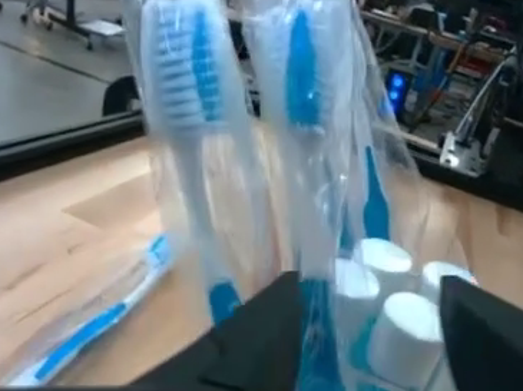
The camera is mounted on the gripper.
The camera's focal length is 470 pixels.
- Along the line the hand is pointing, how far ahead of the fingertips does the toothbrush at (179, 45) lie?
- 0.014 meters
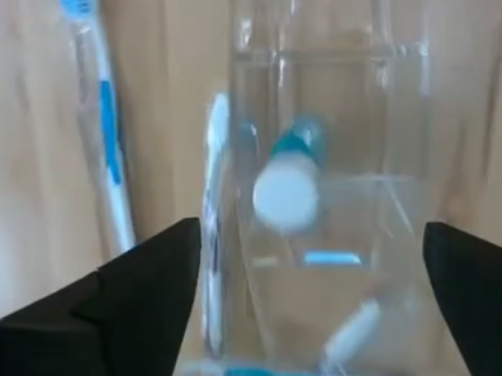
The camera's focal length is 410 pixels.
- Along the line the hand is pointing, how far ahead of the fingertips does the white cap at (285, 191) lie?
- 0.033 meters
